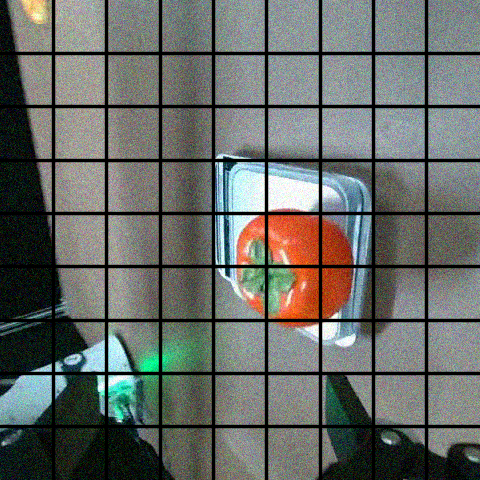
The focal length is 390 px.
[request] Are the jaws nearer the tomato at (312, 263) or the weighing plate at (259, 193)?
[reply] The tomato is nearest.
